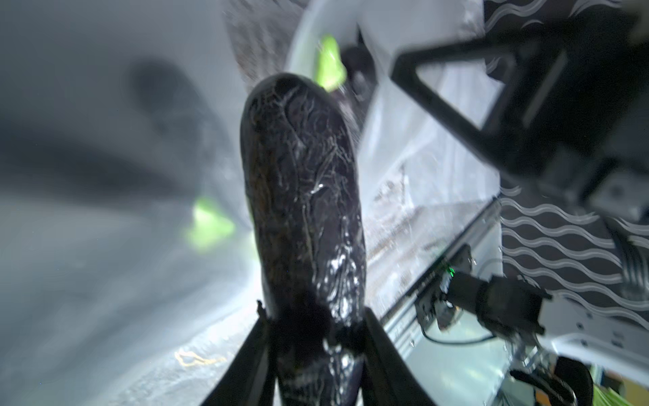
* **more distant: the eggplant at (302, 182) or the surface at (464, 245):** the surface at (464, 245)
* **est. distance the surface at (114, 93) to the eggplant at (302, 182):** 6.5 in
* **the surface at (543, 74) depth value:** 4.2 in
